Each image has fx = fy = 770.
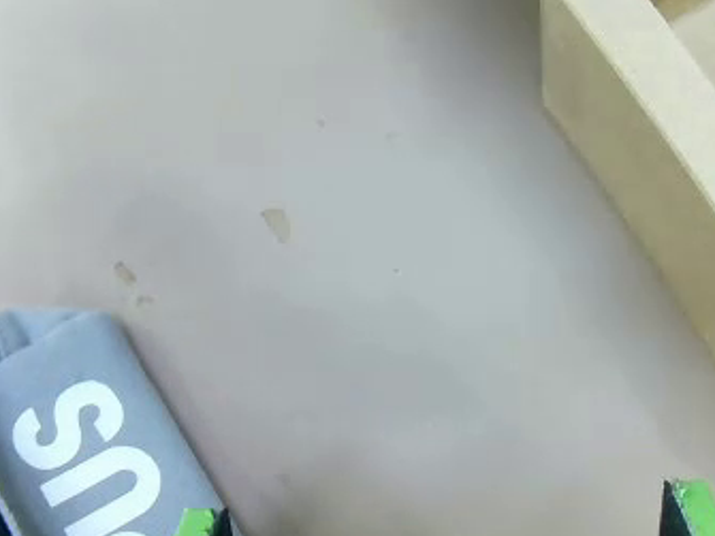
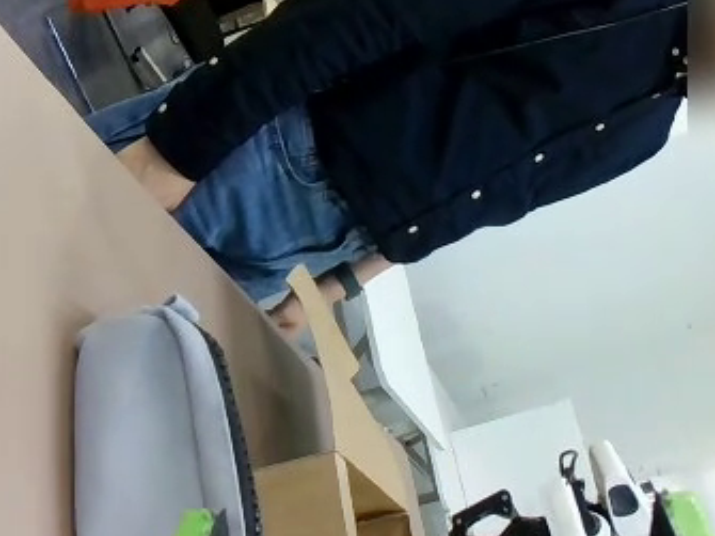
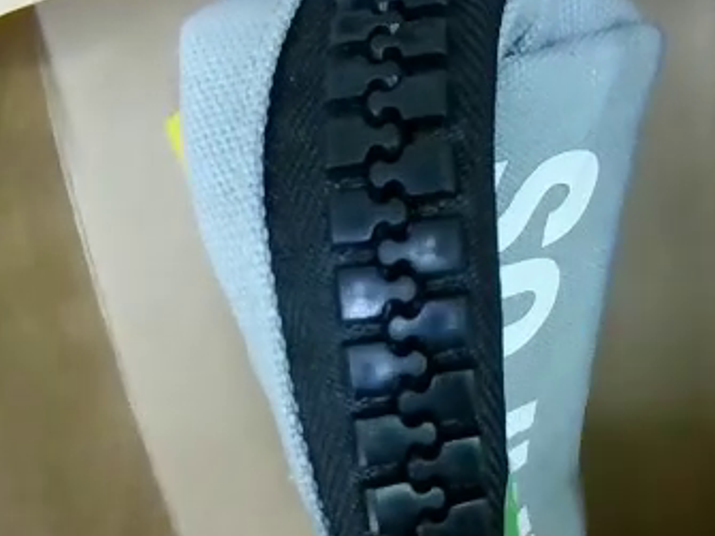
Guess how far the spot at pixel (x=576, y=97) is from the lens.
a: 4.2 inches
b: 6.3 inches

a: 4.2 inches

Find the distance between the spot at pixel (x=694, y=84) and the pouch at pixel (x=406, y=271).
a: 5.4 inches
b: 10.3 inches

a: 5.4 inches

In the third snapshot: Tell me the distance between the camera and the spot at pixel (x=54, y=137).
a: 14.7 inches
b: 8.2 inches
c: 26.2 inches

b: 8.2 inches

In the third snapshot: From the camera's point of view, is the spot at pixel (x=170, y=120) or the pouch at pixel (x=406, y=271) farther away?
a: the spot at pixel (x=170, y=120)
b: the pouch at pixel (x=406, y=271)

a: the spot at pixel (x=170, y=120)

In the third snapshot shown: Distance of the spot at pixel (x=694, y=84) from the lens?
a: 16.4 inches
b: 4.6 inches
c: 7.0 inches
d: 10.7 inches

c: 7.0 inches

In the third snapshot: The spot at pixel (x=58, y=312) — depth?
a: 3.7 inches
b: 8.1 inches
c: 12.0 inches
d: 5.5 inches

b: 8.1 inches

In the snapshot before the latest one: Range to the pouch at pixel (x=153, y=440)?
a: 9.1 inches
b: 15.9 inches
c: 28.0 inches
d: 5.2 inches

b: 15.9 inches

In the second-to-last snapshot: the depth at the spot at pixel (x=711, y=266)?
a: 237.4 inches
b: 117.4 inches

b: 117.4 inches

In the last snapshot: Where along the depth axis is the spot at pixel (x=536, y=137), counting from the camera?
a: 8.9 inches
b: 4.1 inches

b: 4.1 inches

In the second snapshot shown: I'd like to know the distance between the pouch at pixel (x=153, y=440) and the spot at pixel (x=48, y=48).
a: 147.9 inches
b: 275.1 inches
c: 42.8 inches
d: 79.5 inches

d: 79.5 inches

